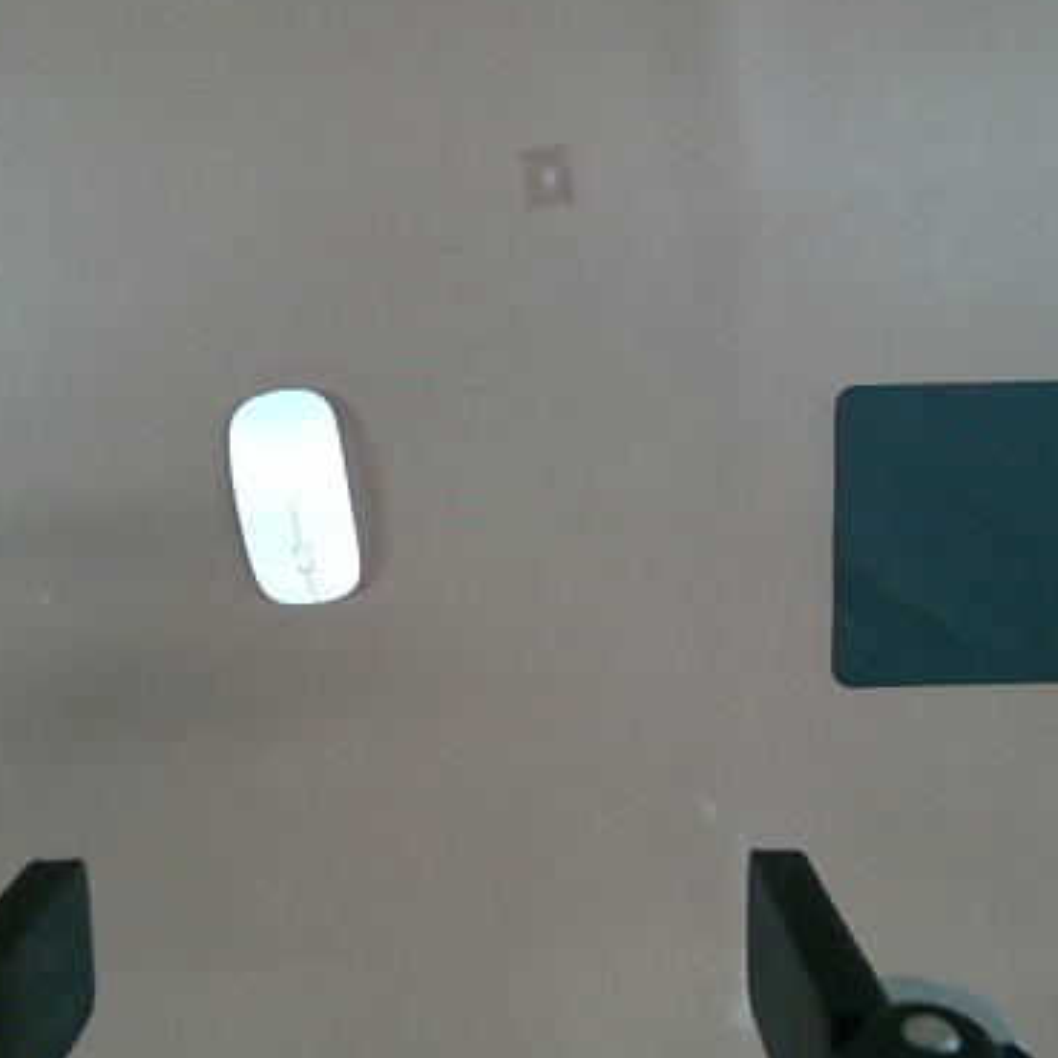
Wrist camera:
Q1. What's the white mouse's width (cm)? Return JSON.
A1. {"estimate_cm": 6.0}

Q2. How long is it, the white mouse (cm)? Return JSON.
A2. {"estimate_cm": 11.2}

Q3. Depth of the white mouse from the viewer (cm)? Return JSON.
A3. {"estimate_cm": 58.0}

